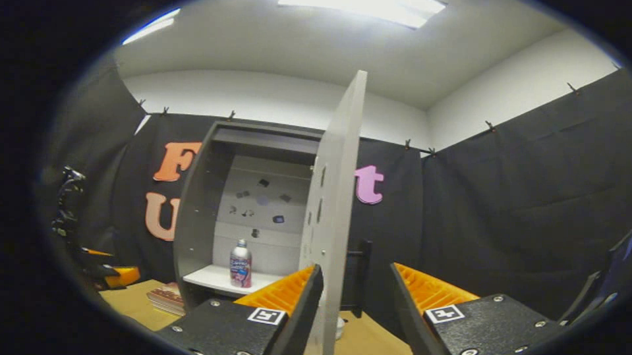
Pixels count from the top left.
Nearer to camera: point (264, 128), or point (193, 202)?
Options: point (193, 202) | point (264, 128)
point (193, 202)
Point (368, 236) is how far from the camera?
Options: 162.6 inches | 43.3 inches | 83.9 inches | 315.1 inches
43.3 inches
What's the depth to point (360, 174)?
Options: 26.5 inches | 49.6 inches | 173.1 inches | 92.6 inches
49.6 inches
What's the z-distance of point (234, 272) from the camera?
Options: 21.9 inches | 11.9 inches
21.9 inches
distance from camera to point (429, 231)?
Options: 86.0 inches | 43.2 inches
43.2 inches
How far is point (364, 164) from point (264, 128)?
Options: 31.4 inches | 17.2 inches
31.4 inches
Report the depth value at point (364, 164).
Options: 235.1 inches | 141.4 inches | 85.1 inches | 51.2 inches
51.2 inches
